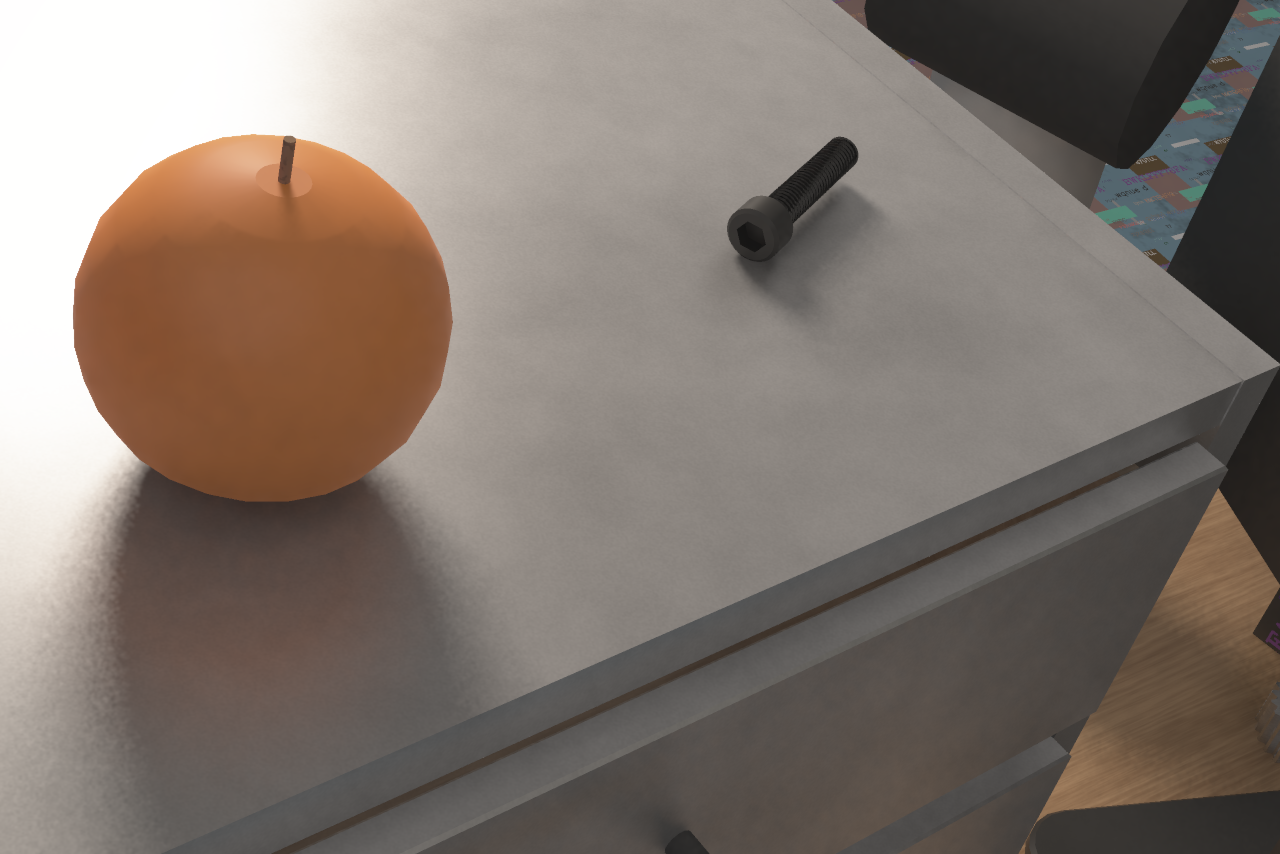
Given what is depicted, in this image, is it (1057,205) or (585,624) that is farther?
(1057,205)

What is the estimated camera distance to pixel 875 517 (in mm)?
511

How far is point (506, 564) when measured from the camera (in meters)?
0.473

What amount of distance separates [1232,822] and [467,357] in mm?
590

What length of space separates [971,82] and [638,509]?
0.380m

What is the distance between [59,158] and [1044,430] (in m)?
0.257

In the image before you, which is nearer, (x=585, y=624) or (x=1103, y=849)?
(x=585, y=624)

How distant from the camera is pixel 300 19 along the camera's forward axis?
2.017 ft

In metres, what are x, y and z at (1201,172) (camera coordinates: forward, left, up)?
(3.274, -0.847, 0.384)

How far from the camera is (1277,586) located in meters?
1.130

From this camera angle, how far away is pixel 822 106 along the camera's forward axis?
0.642 meters

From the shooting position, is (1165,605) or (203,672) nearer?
(203,672)

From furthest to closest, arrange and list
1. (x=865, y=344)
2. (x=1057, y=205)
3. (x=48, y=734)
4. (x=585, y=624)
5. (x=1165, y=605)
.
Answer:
(x=1165, y=605) → (x=1057, y=205) → (x=865, y=344) → (x=585, y=624) → (x=48, y=734)

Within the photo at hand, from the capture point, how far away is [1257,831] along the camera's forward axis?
0.983 m

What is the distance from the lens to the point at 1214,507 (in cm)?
116.7

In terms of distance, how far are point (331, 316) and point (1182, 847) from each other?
2.143 ft

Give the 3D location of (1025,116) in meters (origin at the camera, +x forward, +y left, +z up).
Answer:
(0.818, -0.145, 0.117)

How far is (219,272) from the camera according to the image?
42.1 centimetres

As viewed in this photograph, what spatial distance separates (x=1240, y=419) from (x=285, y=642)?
291 mm

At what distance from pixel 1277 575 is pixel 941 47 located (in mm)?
274

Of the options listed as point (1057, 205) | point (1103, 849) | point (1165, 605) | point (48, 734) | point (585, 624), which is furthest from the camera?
point (1165, 605)

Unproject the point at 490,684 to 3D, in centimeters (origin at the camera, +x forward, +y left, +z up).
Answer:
(44.6, 3.1, -5.3)

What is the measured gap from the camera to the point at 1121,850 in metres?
0.957
